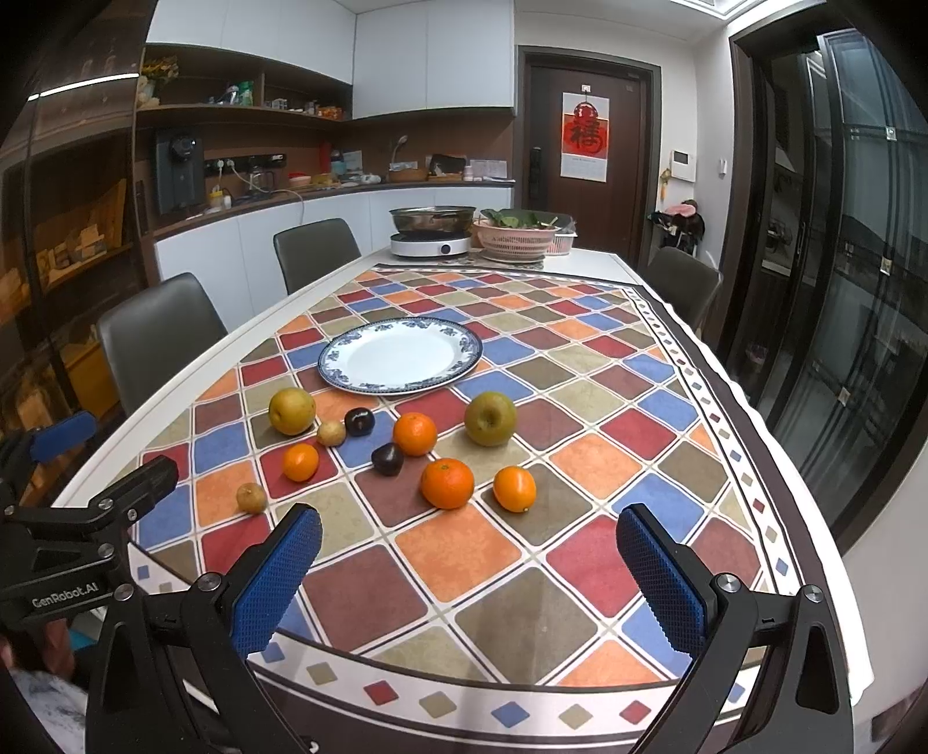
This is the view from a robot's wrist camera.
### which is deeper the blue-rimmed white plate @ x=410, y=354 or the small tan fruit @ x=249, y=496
The blue-rimmed white plate is the farther one.

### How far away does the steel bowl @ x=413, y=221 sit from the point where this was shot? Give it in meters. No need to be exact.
Roughly 0.93 meters.

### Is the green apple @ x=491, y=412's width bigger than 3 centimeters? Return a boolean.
True

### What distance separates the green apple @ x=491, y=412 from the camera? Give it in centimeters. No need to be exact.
It's roughly 31 centimeters from the lens.

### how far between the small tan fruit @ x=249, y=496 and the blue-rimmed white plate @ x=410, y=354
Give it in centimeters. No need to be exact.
Roughly 29 centimeters in a straight line.

